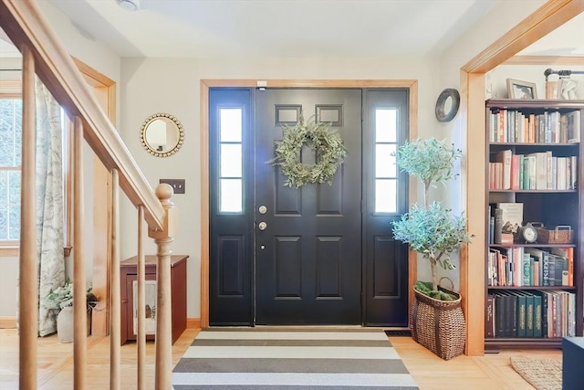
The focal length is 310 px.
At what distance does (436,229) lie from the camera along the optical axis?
228cm

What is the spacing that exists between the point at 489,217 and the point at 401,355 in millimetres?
1243

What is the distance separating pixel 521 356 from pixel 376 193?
162 centimetres

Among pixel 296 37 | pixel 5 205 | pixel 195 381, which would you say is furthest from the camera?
pixel 5 205

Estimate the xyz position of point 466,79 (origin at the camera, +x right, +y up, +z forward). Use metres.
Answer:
(1.32, 0.87, 2.36)

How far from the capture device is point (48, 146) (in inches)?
105

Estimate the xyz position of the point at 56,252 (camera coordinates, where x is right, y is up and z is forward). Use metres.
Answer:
(-2.03, -0.49, 2.69)

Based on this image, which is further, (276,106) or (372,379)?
(276,106)

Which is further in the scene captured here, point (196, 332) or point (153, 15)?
point (196, 332)

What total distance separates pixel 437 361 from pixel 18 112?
13.6 ft

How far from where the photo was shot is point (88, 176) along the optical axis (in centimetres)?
278

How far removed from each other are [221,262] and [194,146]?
1.07 metres

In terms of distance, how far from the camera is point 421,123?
2787 mm

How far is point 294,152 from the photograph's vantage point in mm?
2711

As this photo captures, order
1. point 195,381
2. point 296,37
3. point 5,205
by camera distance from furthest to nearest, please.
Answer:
1. point 5,205
2. point 296,37
3. point 195,381

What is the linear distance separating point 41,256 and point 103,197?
74 centimetres

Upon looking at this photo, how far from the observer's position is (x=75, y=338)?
0.81m

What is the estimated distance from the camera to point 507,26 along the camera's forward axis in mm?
1935

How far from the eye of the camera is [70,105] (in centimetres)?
76

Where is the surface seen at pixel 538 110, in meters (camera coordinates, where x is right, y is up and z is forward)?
(1.94, 0.67, 2.46)

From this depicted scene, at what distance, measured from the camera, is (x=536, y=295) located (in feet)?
7.96

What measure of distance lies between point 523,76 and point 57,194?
4.04m
